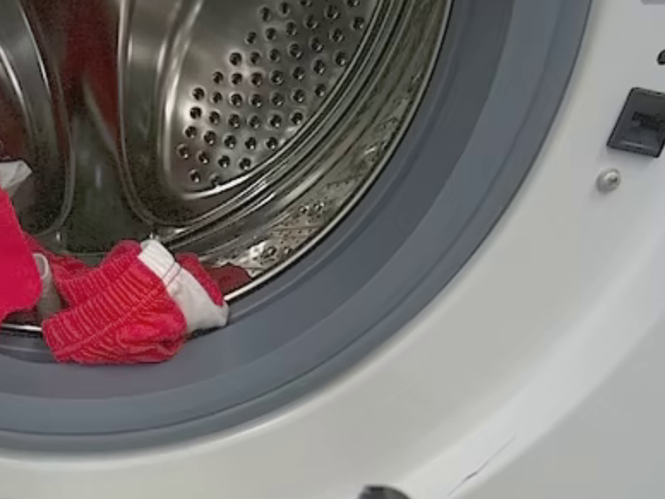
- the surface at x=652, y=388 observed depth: 0.342 m
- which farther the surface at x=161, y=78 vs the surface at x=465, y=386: The surface at x=161, y=78
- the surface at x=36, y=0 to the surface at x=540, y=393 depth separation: 0.158 m
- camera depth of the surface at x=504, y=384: 0.339 m
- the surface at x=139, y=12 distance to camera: 0.515 m
